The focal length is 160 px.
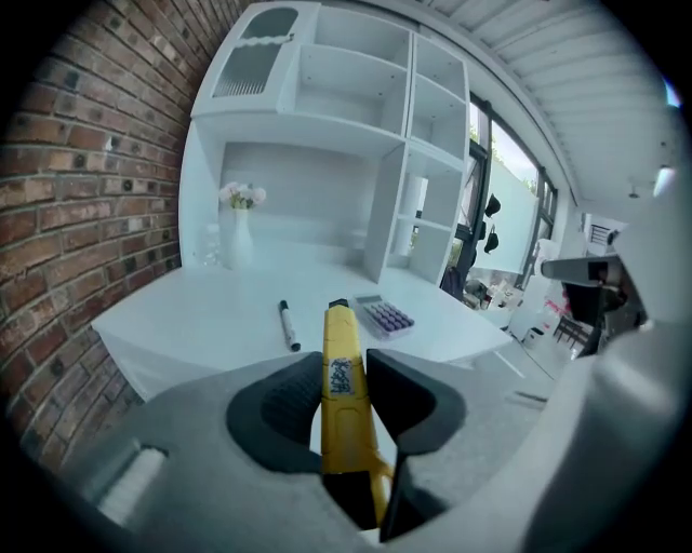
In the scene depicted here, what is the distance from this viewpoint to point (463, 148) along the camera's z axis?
0.466m

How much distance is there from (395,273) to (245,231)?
619 millimetres

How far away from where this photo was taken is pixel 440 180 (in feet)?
2.001

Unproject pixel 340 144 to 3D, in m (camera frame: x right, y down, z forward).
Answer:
(-0.019, -0.499, 0.536)

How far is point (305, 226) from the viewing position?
2.483 feet

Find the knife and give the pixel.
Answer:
(343, 377)

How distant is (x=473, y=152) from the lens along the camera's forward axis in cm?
107.1

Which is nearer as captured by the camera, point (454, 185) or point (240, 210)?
point (240, 210)

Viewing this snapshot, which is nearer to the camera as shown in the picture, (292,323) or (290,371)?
(290,371)

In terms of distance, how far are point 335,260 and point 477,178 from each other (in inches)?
64.29

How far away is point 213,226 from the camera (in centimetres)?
45.4

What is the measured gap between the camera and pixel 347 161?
684mm

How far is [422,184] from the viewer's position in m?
0.775

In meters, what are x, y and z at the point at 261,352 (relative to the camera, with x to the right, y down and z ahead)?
(-0.127, 0.122, 0.217)

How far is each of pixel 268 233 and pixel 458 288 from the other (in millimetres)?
1595

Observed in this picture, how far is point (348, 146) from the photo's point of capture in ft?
1.791

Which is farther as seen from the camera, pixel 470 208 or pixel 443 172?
pixel 470 208

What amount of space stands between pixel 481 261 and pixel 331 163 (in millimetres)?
1939
